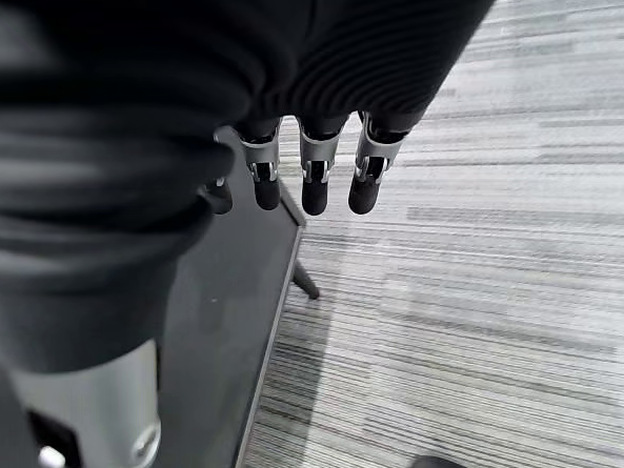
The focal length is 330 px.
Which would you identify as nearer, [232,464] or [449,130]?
[232,464]

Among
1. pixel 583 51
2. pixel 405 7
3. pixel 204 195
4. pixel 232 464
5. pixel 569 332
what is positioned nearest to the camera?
pixel 405 7

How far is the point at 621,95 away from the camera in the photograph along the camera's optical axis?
63.7 centimetres

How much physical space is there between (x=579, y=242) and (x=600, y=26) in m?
0.486

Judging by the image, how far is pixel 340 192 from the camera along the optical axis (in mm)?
713

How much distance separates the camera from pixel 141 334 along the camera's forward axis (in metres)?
0.064

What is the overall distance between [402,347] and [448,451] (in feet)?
0.493

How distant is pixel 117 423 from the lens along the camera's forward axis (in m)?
0.068

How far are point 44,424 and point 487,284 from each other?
1.958 ft

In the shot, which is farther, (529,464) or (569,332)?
(569,332)

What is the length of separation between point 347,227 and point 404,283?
0.156 metres

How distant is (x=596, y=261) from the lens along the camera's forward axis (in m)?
0.528

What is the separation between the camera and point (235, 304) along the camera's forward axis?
0.299 meters

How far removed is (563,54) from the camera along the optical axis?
0.709m

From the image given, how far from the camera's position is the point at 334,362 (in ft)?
1.835

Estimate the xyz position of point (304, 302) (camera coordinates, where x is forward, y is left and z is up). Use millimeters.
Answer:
(623, 14, -131)

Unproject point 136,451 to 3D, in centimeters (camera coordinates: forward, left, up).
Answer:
(7.6, 4.3, -5.3)

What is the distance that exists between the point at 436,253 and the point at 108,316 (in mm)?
598

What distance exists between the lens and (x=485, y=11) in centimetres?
7.4

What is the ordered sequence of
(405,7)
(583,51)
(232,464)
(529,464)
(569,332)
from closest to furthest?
(405,7) → (232,464) → (529,464) → (569,332) → (583,51)

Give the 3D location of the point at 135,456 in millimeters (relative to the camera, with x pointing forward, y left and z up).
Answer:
(76, 43, -55)

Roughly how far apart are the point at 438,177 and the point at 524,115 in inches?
7.74

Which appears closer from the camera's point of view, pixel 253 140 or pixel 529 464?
pixel 253 140
